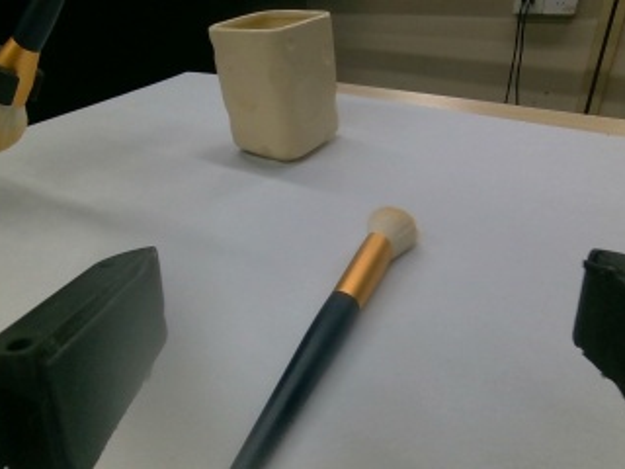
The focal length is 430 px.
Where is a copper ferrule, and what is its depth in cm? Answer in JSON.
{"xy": [366, 270], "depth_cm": 21.9}
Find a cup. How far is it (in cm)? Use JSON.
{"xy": [270, 43], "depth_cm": 30.8}
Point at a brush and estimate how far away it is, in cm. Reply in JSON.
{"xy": [391, 227], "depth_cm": 24.0}
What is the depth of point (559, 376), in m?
0.178
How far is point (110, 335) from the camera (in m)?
0.069
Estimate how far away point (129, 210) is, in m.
0.325
